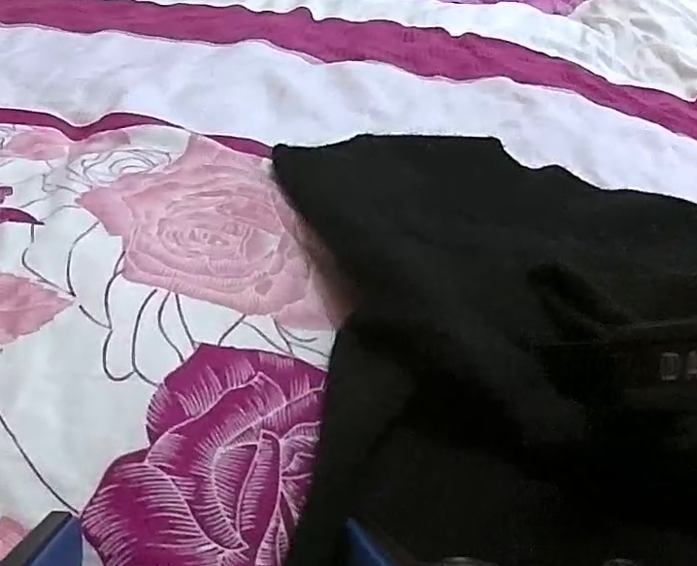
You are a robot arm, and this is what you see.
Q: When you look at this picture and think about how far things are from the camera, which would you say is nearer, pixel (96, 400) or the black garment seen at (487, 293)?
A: I'd say pixel (96, 400).
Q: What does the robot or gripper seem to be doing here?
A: It seems to be handling or folding a piece of cloth laid out on a flat, fabric-covered surface.
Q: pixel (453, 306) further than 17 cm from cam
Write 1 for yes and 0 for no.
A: 1
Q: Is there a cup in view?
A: No, there is no cup in view.
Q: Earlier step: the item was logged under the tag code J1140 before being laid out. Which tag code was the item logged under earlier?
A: It was logged under tag code J1140.
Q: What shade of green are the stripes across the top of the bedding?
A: The stripes aren't green; they are a purplish magenta.
